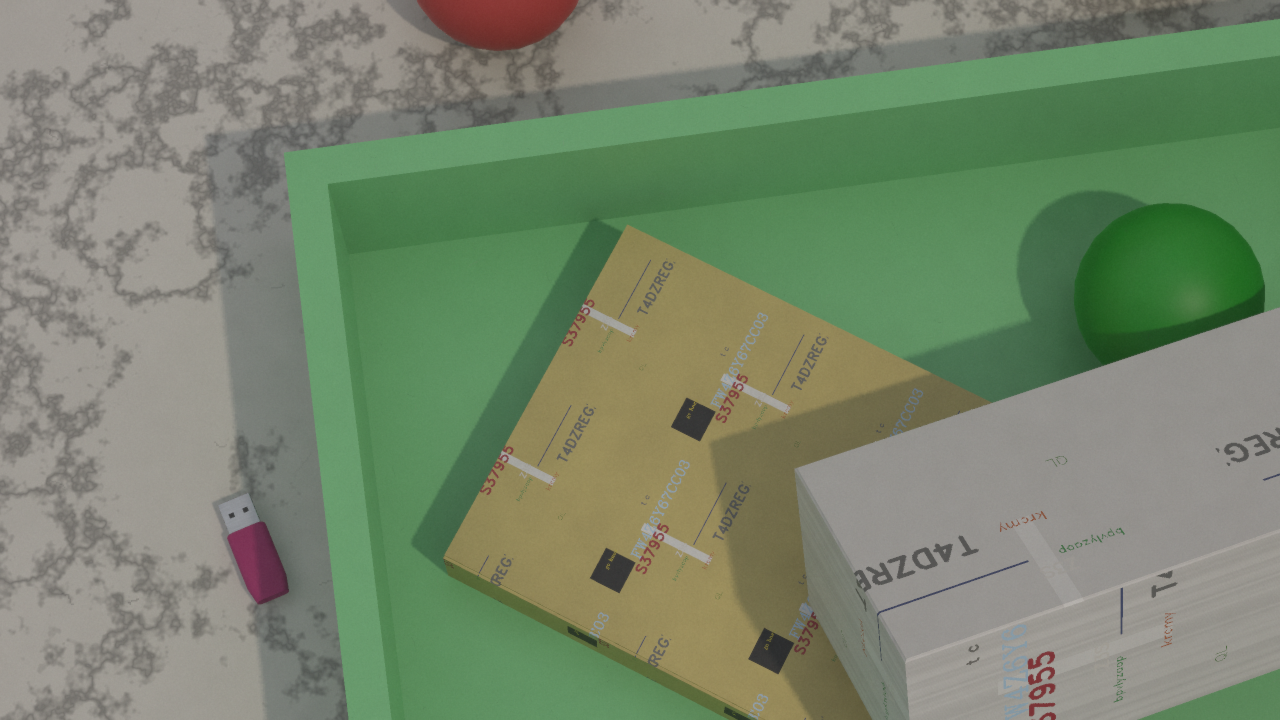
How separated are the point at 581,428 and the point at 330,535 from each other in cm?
10.5

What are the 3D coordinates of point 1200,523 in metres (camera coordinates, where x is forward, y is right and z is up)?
(0.817, 0.175, -0.051)

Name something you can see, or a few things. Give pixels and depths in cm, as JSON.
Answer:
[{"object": "USB stick", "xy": [254, 550], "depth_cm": 93.1}]

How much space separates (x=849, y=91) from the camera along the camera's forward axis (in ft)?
2.99

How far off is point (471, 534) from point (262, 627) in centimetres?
8.6

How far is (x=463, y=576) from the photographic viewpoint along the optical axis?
0.92 meters

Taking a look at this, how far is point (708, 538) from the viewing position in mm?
909

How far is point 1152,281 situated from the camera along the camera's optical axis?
90.0 cm

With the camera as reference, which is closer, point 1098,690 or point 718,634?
point 1098,690

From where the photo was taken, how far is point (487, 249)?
970mm

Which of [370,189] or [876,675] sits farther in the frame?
[370,189]

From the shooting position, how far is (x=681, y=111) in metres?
0.91

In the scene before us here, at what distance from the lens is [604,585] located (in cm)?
90.4

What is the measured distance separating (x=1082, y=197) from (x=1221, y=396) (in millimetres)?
143

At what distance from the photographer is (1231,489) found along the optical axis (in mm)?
826

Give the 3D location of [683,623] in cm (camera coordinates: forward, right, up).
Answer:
(90.0, 1.5, -9.0)

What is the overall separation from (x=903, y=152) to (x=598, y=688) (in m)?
0.22
